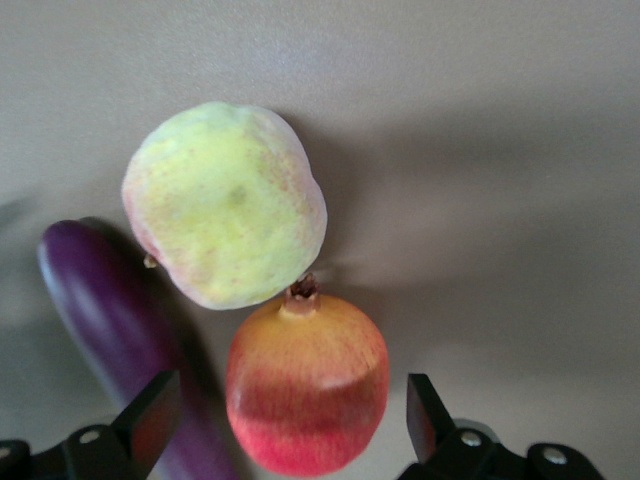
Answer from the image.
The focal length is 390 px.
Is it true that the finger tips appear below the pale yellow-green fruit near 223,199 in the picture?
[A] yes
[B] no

A

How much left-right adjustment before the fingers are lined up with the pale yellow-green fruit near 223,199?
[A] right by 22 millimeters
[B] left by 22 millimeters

B

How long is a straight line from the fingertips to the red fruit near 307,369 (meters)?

0.018 meters

